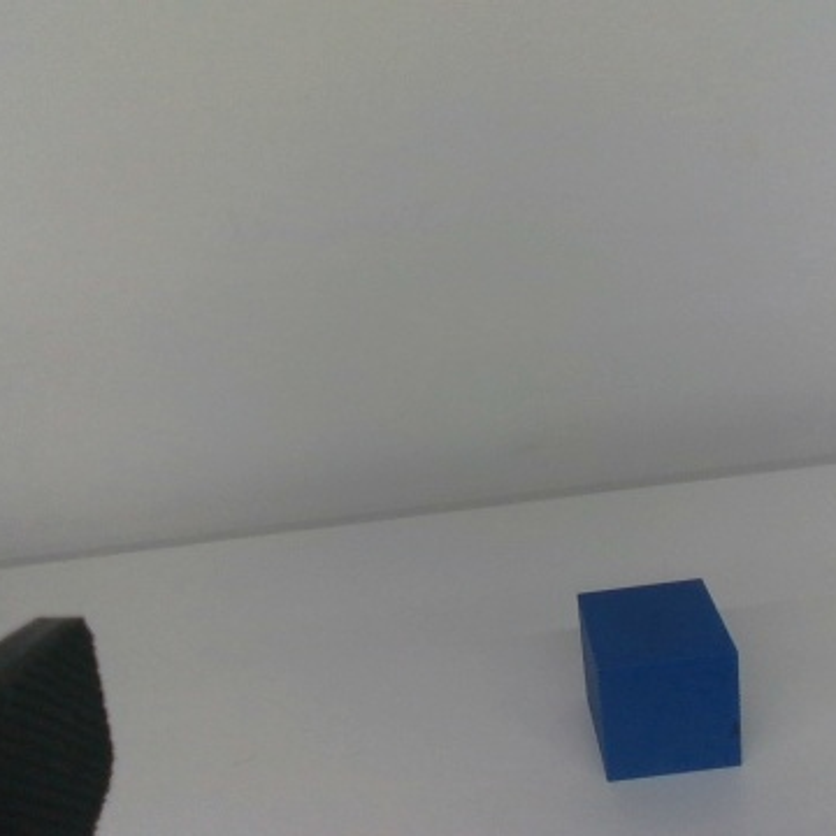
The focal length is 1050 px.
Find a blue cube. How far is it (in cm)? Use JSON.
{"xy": [653, 637], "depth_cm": 38.2}
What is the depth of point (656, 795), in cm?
38.4
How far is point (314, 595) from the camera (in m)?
0.537
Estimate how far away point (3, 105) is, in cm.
54.3
